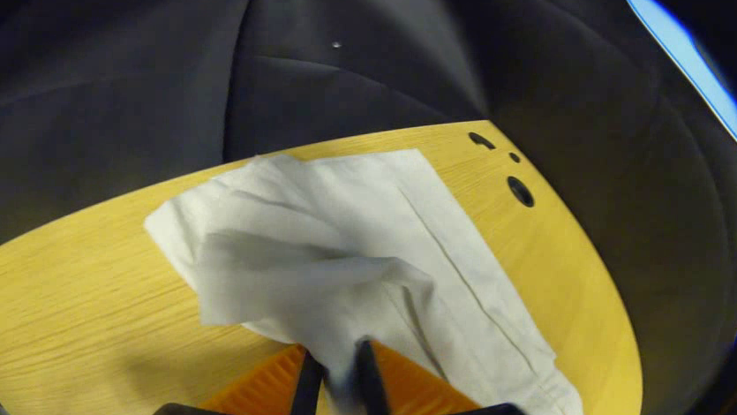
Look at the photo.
Question: How far is the spot at pixel x=549, y=99 to the spot at pixel x=522, y=320? Use cm.
Answer: About 38 centimeters.

Question: Based on this photo, what's the distance between the spot at pixel x=259, y=380 and the spot at pixel x=354, y=190? Use cm.
Answer: About 15 centimeters.

Question: What distance is the spot at pixel x=549, y=99 from the camera at? Use cm.
Answer: About 35 centimeters.

Question: Relative to the camera, is the spot at pixel x=522, y=320 nearer than the spot at pixel x=259, y=380? (Y/N)
Answer: N.

Question: how far is it the spot at pixel x=432, y=379 to the spot at pixel x=445, y=199
Use cm.
Answer: About 17 centimeters.

Question: How far does the spot at pixel x=251, y=330 lie from the point of view of this shot? Use cm.
Answer: About 12 centimeters.

Question: How much further from the camera does the spot at pixel x=445, y=199 appear to be than the spot at pixel x=354, y=190? Use cm.
Answer: About 4 centimeters.

